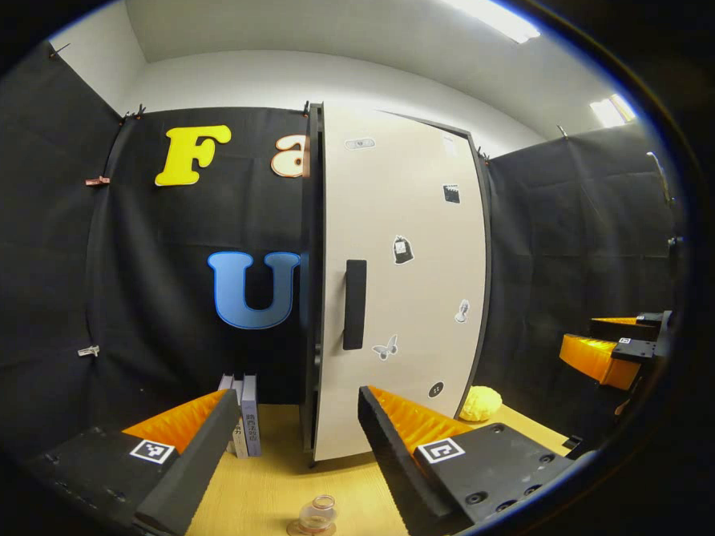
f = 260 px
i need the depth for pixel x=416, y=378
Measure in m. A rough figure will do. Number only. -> 0.46
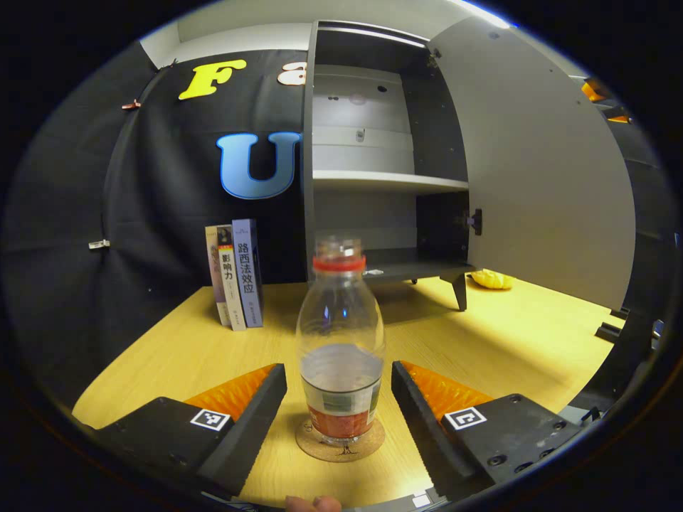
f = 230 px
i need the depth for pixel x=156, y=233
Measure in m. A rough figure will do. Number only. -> 0.64
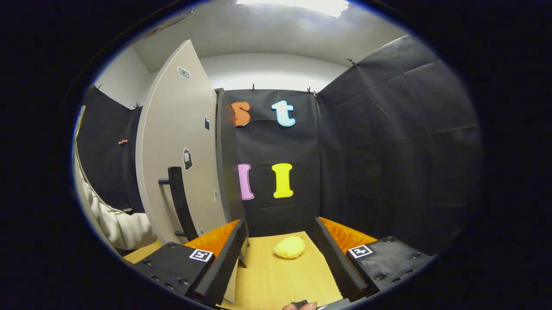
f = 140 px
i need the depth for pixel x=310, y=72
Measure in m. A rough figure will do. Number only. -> 1.18
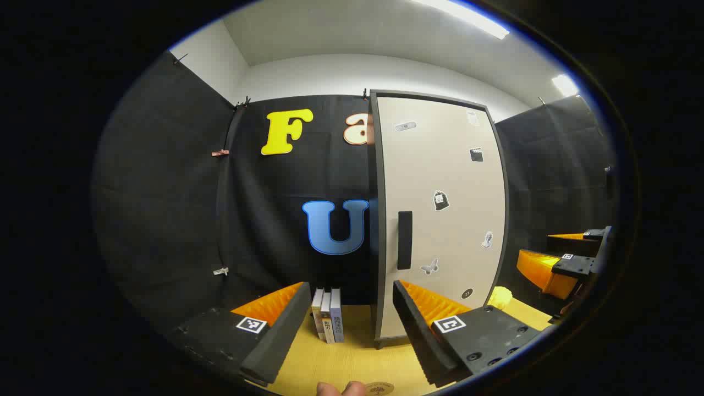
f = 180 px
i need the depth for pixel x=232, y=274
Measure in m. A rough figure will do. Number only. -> 0.74
